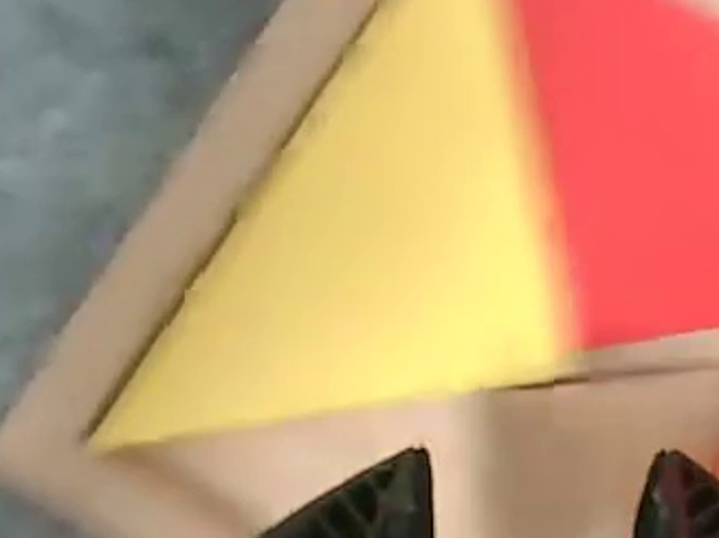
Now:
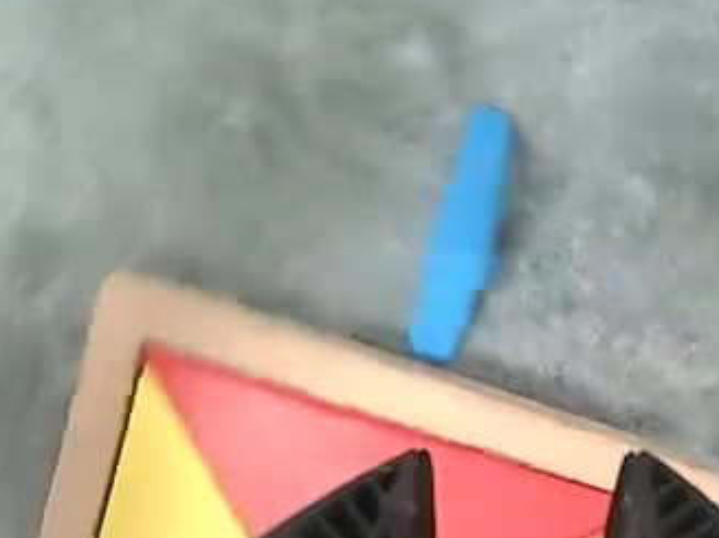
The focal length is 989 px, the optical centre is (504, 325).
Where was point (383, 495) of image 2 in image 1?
on the gripper
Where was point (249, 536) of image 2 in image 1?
[527, 177]
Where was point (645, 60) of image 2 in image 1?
out of view
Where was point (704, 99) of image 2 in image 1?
out of view
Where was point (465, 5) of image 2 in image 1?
out of view
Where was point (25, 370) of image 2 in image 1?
out of view
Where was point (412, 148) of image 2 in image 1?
out of view
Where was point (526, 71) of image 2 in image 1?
out of view
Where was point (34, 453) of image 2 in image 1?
out of view
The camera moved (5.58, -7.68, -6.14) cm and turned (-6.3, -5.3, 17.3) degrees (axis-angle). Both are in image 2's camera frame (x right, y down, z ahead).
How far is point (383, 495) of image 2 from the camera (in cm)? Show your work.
Match in image 1: it moves with the camera, so can't triangulate
Depth ~ 11.2 cm
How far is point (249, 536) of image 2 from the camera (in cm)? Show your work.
Match in image 1: (527, 177)
Lens distortion: small
With the camera's turn undone = (527, 177) rotated by (6.3, 5.3, -17.3) degrees = (556, 50)
Disparity in y = 50 - 536 = -486 px
Pixels from centre = 50 - 325 = -275 px
Depth = (focal length * move down - pixels from centre * move ahead) / disparity = (989 * (-7.68) - (-275) * (-6.14)) / (-486) = (-7595.52 - 1688.5) / (-486) = -9284.02 / (-486) = 19.1 cm
